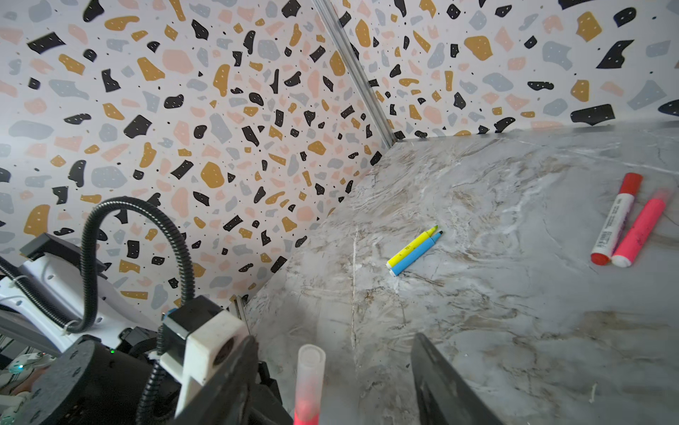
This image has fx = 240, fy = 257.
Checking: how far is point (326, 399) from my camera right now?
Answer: roughly 37 centimeters
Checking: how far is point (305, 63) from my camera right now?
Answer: roughly 72 centimeters
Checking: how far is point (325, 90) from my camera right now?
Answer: roughly 76 centimeters
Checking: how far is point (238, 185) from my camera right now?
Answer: roughly 69 centimeters
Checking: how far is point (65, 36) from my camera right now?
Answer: roughly 49 centimeters
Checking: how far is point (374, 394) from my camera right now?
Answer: roughly 33 centimeters
